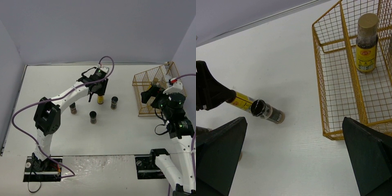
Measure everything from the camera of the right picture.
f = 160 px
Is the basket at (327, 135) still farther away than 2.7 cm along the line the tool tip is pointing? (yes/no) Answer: yes
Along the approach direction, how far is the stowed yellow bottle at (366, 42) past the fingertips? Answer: 16.5 cm in the pointing direction.
